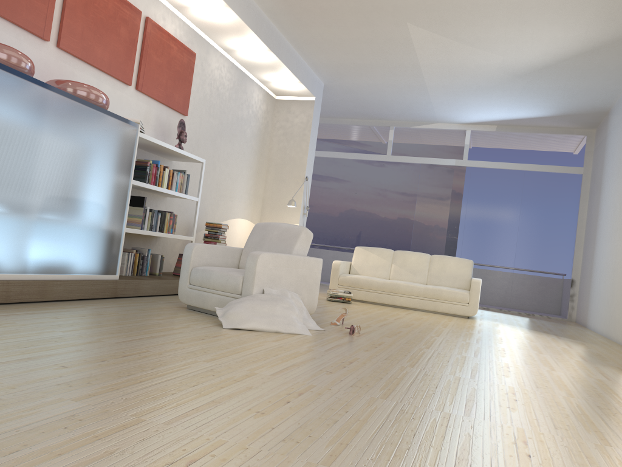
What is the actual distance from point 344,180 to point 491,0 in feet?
34.5

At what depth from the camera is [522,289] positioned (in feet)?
33.6

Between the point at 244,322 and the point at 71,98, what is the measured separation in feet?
6.94

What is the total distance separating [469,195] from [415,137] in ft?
6.94

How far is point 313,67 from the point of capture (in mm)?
8648

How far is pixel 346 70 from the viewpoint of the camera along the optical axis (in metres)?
8.56

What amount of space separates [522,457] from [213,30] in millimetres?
6253

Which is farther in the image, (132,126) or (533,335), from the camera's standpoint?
(533,335)

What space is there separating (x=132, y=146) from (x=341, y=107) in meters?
6.60

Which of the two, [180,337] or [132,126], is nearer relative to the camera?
[180,337]

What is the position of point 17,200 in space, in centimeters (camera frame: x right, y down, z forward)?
(-200, -23, 367)

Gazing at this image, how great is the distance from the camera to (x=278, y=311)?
13.3 ft

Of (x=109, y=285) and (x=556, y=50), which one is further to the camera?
(x=556, y=50)

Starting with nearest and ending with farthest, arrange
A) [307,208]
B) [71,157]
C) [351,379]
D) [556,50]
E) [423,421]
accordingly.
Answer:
[423,421]
[351,379]
[71,157]
[556,50]
[307,208]

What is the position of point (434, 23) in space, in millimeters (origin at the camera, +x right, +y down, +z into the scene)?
(1504, -2554, 6556)

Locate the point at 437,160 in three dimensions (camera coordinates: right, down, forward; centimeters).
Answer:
(256, -148, 1089)

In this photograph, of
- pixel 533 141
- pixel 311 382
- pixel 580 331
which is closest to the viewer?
pixel 311 382

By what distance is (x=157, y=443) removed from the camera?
1.55 metres

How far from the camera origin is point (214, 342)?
3.26 m

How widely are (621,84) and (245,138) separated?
5.54 m

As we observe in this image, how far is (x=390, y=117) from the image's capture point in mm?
10938

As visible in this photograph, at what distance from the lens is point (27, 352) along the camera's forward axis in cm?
241

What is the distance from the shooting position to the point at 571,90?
8.21m
